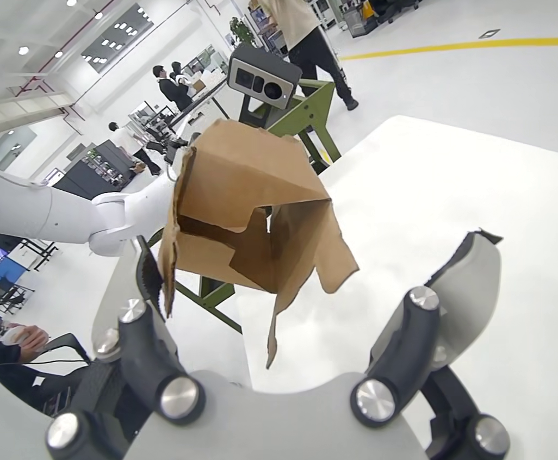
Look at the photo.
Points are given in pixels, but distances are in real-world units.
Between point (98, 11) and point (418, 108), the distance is 6.73 m.
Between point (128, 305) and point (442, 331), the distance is 0.10 m.
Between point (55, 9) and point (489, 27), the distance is 6.63 m.
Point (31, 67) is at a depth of 4.95 m.
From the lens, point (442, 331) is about 0.08 m away.
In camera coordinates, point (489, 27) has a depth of 1.97 m.
